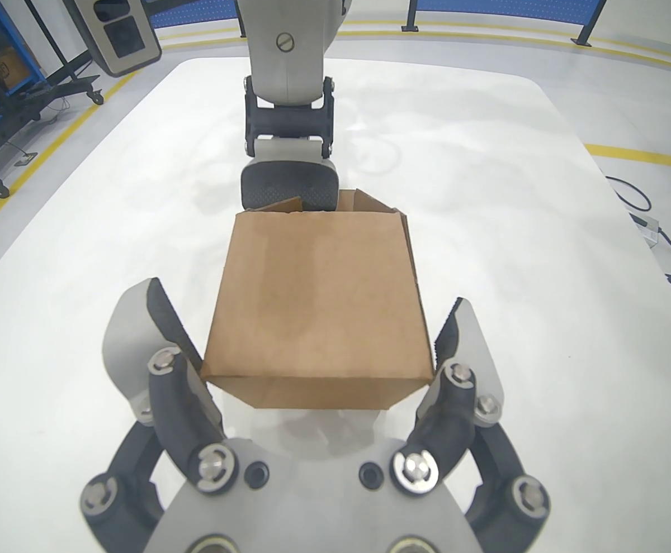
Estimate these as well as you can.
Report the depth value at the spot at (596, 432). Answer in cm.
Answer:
15.2 centimetres
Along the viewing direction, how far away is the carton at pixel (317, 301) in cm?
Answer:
10.3 centimetres
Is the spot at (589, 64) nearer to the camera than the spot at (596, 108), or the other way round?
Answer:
the spot at (596, 108)
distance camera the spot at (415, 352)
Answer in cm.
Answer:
9.5 centimetres
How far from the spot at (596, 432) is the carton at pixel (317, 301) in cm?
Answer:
19.1 centimetres
